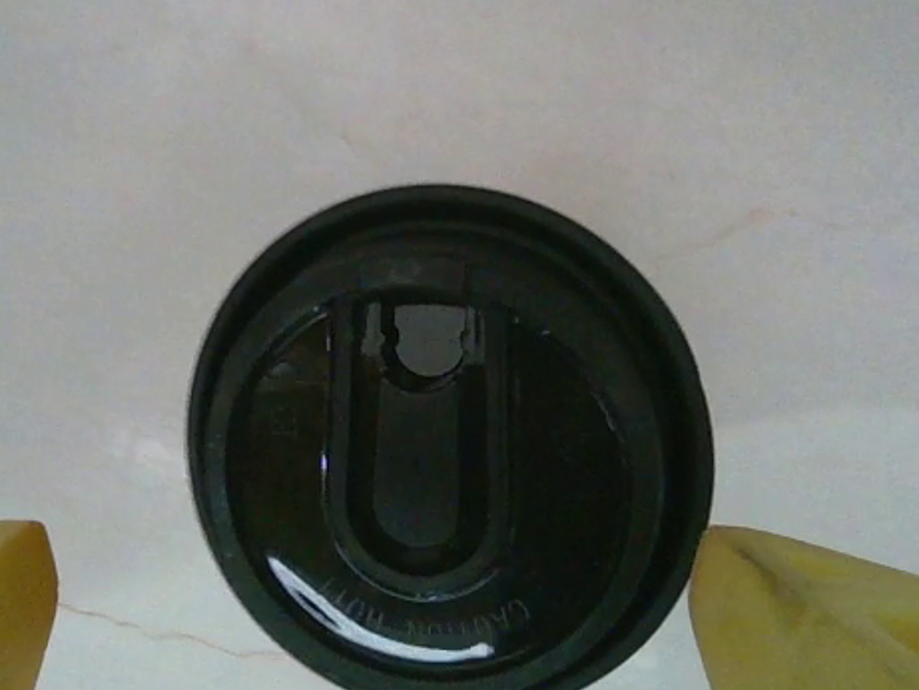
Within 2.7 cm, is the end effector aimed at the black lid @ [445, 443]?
yes
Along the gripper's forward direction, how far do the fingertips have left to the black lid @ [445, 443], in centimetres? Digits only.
2.5
